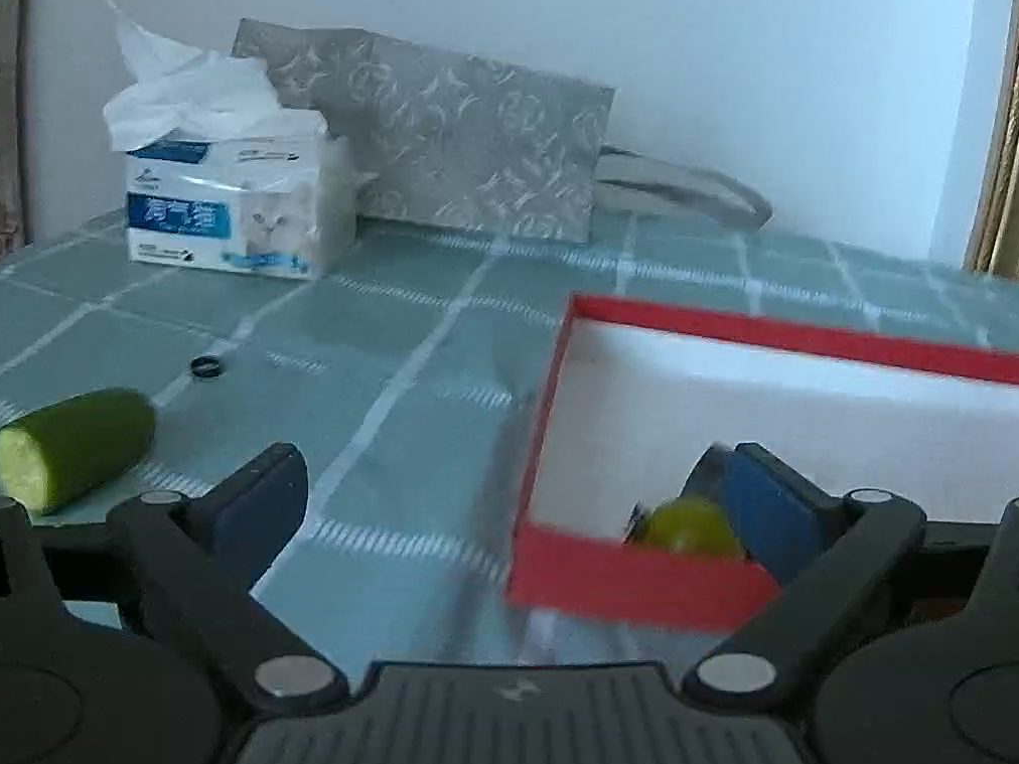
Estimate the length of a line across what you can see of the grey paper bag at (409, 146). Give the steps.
Real span ≈ 13.2 cm
Opposite edges: (396, 222), (428, 46)
Span in the image = sqrt((428 - 396)^2 + (222 - 46)^2) = 179 px
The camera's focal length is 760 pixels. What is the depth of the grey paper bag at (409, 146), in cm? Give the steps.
Distance from the camera = focal length * real span / span in the image = 760 * 13.2 / 179 = 56.0 cm
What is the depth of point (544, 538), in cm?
20.9
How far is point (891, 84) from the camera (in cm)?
77.0
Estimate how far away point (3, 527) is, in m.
0.078
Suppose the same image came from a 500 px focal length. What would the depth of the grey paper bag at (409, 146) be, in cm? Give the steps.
Distance from the camera = focal length * real span / span in the image = 500 * 13.2 / 179 = 36.9 cm
